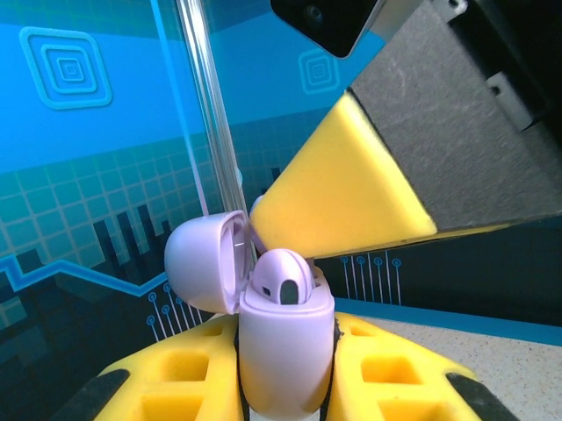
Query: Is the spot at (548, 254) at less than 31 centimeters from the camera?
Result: No
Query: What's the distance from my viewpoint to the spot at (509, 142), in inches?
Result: 3 inches
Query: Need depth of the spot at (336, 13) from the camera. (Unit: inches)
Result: 5 inches
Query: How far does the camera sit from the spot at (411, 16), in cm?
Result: 7 centimeters
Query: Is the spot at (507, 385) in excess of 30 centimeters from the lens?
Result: Yes
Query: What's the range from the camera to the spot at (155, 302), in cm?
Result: 65 centimeters
